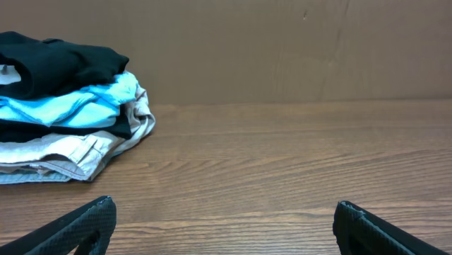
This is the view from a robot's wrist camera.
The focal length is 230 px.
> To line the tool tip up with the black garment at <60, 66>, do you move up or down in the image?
up
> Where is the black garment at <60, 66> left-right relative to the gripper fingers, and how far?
22.7cm to the left
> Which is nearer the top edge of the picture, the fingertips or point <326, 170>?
point <326, 170>
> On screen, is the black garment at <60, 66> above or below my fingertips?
above
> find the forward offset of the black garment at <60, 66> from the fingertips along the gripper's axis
about 24.3cm
